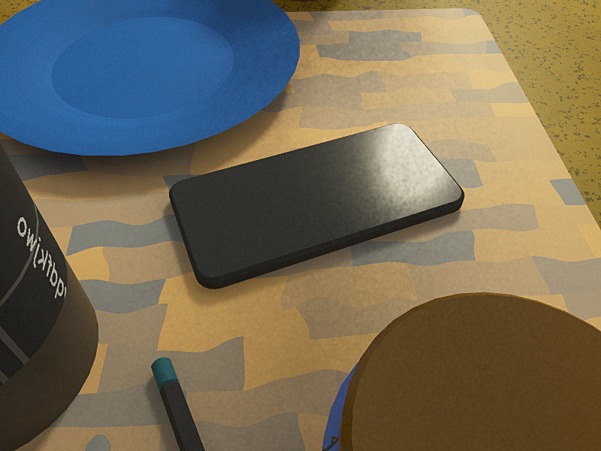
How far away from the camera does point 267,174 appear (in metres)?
0.272

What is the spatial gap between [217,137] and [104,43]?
128 millimetres

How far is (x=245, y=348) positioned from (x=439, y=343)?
0.387 ft

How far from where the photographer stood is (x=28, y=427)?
18.7 centimetres

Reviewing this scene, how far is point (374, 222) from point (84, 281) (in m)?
0.138

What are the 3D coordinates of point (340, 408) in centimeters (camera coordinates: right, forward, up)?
(1.0, 12.4, -4.4)

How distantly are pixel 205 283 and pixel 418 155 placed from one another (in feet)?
0.441

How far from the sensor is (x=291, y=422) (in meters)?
0.198

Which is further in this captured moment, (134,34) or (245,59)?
(134,34)

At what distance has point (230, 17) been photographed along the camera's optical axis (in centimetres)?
37.3

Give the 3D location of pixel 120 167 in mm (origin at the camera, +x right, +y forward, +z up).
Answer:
(-99, 286, 32)

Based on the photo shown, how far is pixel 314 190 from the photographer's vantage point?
265mm

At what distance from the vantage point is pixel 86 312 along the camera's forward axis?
0.208 m

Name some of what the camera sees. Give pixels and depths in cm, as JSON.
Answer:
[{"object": "phone", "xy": [309, 203], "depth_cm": 25.9}]

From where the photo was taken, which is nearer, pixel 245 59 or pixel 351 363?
pixel 351 363

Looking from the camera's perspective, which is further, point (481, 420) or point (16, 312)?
point (16, 312)

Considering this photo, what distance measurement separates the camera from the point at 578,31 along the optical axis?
383 mm

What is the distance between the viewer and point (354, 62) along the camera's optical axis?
1.162ft
